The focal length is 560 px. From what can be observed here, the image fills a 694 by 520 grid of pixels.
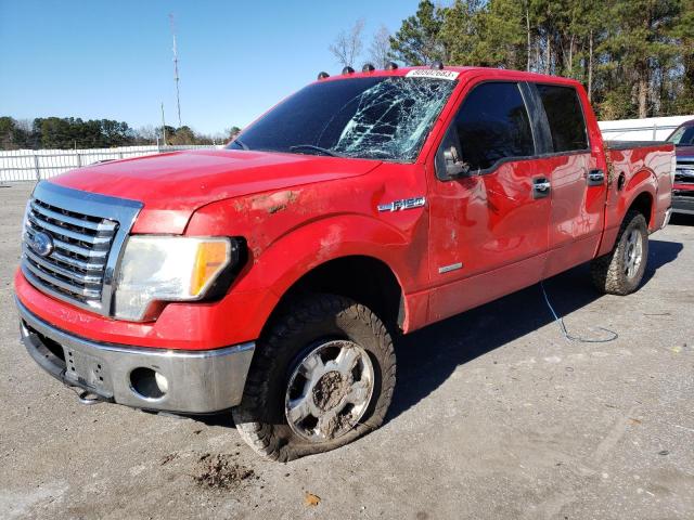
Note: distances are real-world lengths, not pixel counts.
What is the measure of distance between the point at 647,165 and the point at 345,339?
162 inches

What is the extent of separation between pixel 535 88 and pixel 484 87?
74 cm

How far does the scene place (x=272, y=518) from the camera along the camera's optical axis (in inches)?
94.9

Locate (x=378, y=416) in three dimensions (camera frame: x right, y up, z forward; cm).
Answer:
(18, -86, 306)

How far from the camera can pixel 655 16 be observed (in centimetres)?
3328

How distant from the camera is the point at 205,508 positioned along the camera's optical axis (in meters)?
2.47

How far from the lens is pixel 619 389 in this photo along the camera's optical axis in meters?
3.60

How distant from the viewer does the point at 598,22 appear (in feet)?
112

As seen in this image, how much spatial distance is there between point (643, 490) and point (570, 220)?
224 cm

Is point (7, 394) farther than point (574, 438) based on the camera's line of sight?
Yes

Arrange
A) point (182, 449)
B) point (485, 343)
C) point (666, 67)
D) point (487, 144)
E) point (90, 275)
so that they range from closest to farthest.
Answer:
point (90, 275)
point (182, 449)
point (487, 144)
point (485, 343)
point (666, 67)

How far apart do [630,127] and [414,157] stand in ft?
79.6

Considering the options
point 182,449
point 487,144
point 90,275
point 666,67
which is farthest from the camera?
point 666,67

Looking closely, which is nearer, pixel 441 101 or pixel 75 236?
pixel 75 236

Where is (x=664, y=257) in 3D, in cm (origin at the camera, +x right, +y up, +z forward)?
(427, 4, 751)

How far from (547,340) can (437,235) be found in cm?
190

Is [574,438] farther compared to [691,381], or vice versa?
[691,381]

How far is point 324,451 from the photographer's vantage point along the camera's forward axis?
9.40 ft

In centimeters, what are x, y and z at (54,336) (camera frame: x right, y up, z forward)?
(-131, -34, 251)

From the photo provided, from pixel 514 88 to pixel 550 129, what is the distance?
0.47 meters

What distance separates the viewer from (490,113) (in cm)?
365

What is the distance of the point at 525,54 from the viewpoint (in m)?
40.6

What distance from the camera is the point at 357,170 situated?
9.36 feet
